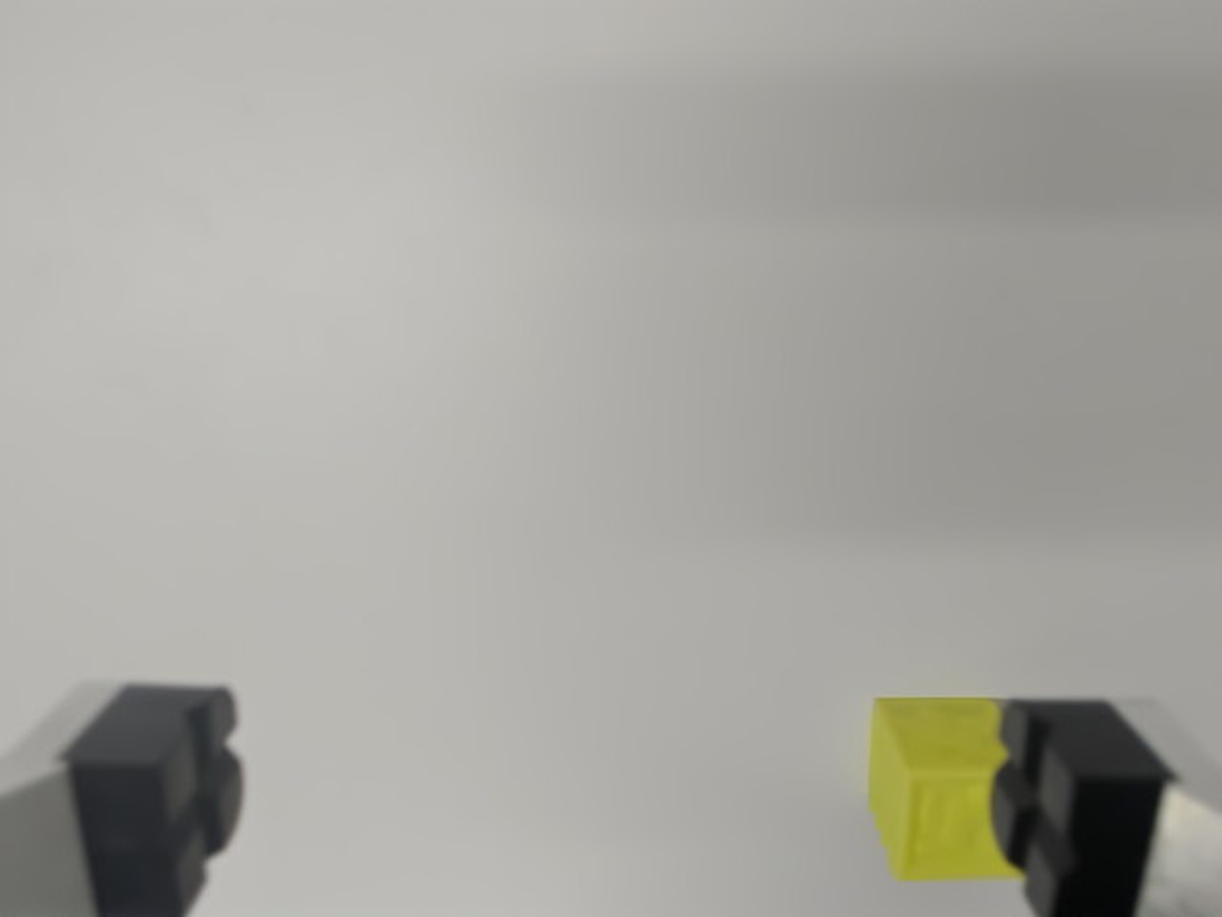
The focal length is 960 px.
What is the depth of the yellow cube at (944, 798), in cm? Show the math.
Actual span ≈ 7.5 cm
Endpoints: (944, 698), (944, 879)
Span in the image = 879 - 698 = 181 px
Depth = focal length × actual span / span in the image = 960 × 7.5 / 181 = 39.8 cm
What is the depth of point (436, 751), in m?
0.456
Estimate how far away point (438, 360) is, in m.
0.404
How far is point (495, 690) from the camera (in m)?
0.448
